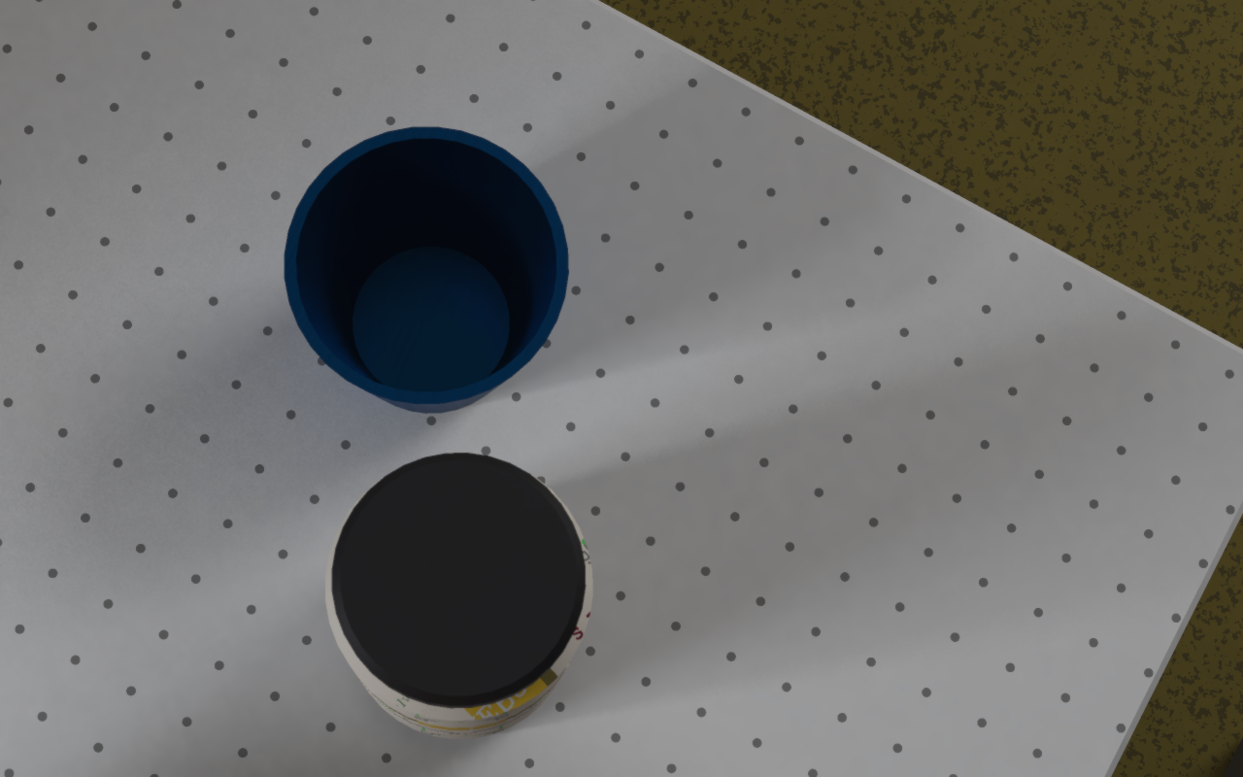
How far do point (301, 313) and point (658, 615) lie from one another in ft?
0.45

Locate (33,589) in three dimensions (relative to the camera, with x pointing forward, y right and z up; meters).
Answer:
(0.694, -0.157, -0.054)

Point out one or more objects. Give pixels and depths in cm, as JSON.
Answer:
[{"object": "cup", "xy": [426, 267], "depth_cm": 71.1}]

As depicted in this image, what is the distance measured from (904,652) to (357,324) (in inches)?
6.83

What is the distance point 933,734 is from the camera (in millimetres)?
701

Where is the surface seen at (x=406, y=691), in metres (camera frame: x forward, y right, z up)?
(0.559, -0.046, -0.065)

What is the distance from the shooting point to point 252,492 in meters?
0.70

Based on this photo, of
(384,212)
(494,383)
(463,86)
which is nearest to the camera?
(494,383)

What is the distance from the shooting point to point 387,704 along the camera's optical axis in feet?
1.98

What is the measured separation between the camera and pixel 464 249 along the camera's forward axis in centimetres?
70.9

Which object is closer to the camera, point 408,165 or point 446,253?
point 408,165

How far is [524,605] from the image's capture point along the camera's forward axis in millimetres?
563

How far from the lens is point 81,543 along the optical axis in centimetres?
69.7

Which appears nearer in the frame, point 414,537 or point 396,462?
point 414,537

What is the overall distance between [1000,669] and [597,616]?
11.1 centimetres

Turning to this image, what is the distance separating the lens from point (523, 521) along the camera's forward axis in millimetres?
566

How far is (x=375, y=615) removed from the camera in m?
0.56

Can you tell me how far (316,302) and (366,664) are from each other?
12.6 centimetres
